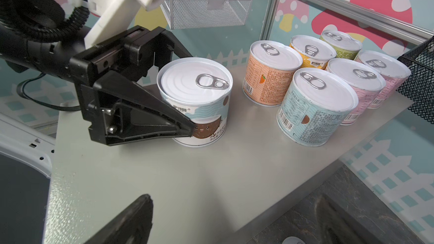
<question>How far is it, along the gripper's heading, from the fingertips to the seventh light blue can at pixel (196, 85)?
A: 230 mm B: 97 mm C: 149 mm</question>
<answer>B</answer>
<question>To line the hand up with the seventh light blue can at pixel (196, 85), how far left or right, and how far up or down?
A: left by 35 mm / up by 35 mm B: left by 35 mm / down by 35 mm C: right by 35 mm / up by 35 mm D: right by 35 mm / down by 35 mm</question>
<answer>A</answer>
